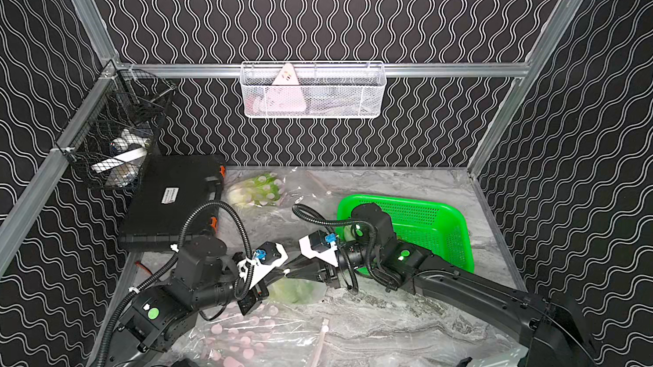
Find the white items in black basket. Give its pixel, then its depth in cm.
(128, 152), 76.5 cm
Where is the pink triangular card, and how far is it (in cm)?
(286, 94), 88.2 cm
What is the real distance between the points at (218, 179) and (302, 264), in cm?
56.6
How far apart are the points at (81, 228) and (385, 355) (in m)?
0.82
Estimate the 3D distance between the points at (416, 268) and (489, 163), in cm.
83.1
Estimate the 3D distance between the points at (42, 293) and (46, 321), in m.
0.06
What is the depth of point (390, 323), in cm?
87.4
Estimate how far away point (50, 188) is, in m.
0.67
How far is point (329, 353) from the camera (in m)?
0.83
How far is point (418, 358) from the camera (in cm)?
82.0
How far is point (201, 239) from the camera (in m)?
0.52
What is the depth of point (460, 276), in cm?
52.2
